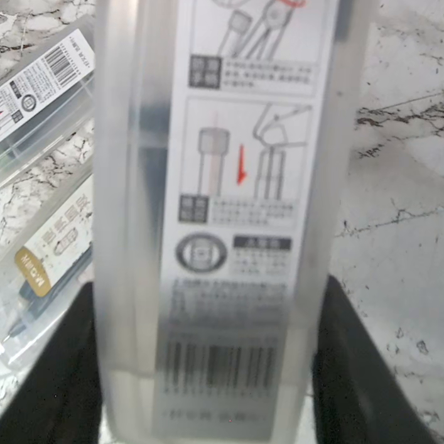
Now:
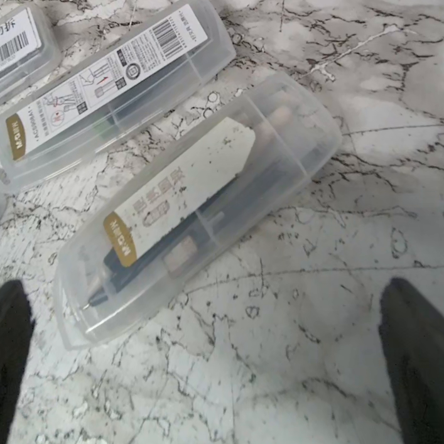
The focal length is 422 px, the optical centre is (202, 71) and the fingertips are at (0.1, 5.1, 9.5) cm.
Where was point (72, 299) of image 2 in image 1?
out of view
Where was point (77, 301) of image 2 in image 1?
out of view
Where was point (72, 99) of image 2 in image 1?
out of view
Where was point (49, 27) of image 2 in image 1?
out of view
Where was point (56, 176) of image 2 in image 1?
out of view
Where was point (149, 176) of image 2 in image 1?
[55, 207]
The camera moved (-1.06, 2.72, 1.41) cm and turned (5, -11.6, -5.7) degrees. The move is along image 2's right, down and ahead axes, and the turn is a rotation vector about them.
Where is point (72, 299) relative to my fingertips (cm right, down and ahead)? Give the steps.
Same point in image 1: out of view, so can't triangulate
Estimated depth ≈ 17.2 cm
Right of the camera ≈ -5.3 cm
Down from the camera ≈ 8.7 cm
Offset = (right, down, depth) − fingertips = (-5.3, 8.7, 17.2) − (0.1, 5.1, 9.5) = (-5.4, 3.6, 7.7) cm
Between the fingers? no
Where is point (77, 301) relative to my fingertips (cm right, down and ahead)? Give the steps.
Same point in image 1: out of view, so can't triangulate
Estimated depth ≈ 17.1 cm
Right of the camera ≈ -5.1 cm
Down from the camera ≈ 8.7 cm
Offset = (right, down, depth) − fingertips = (-5.1, 8.7, 17.1) − (0.1, 5.1, 9.5) = (-5.2, 3.6, 7.6) cm
Between the fingers? no
